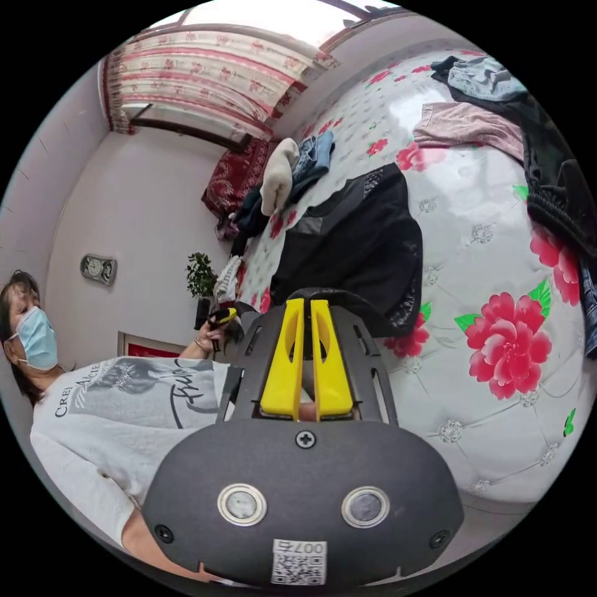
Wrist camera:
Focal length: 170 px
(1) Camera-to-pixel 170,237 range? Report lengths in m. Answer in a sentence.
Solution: The camera is separated from pixel 170,237 by 1.51 metres.
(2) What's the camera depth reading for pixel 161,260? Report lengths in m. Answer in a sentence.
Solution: The z-distance from the camera to pixel 161,260 is 1.49 metres.
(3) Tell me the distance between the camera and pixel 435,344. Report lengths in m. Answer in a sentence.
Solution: The camera is separated from pixel 435,344 by 0.21 metres.
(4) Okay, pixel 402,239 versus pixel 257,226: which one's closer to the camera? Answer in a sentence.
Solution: Between pixel 402,239 and pixel 257,226, the one more in the foreground is pixel 402,239.
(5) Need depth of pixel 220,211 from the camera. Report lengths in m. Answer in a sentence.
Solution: From the look of it, pixel 220,211 is 1.63 metres from the camera.
